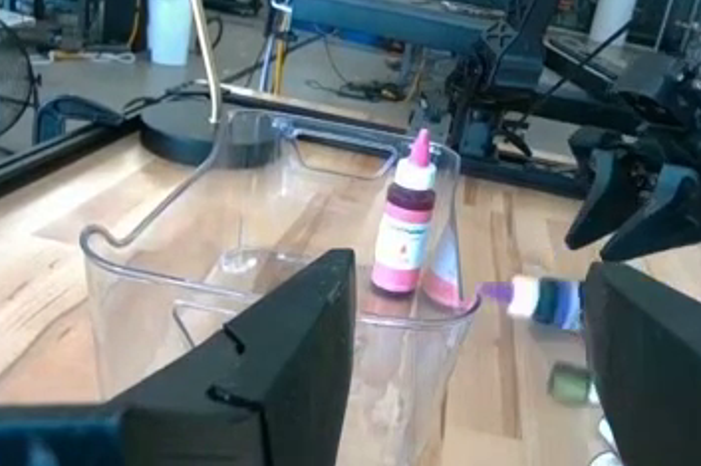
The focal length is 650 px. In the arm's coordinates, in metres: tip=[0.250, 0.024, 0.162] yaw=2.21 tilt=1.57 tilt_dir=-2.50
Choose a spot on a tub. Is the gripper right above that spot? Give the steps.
Tub: pixel (153, 282)
Where the gripper would land: below the picture
Offset right in the picture ≈ -0.098 m
Offset up in the picture ≈ 0.125 m
Picture right, in the arm's axes = (cos(yaw), sin(yaw)) = (cos(2.21), sin(2.21)) = (-0.597, 0.803)
Picture up, in the arm's axes = (-sin(yaw), cos(yaw)) = (-0.803, -0.597)
Move = offset right × picture right + offset up × picture up = -0.098 × (-0.597, 0.803) + 0.125 × (-0.803, -0.597) = (-0.042, -0.153) m
Goal = tip + move = (0.250, 0.024) + (-0.042, -0.153) = (0.208, -0.129) m
Distance to move = √((-0.042)² + (-0.153)²) = 0.159 m
Lined up (within 0.02 m)? 0.159 ≥ 0.02, so no
